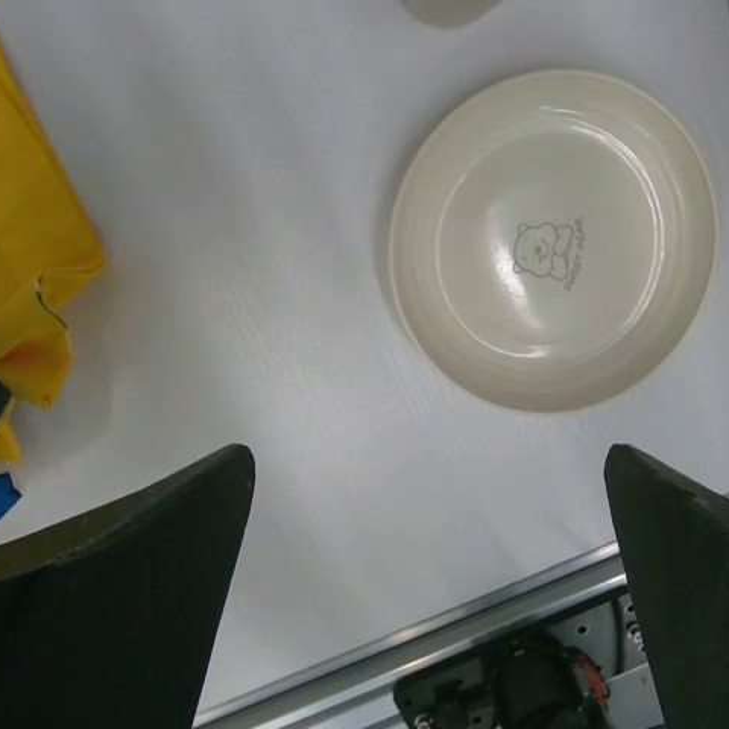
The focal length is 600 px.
Is the fingertip distance to the plate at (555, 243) shorter than 40 cm? Write 1 for yes and 0 for no. 1
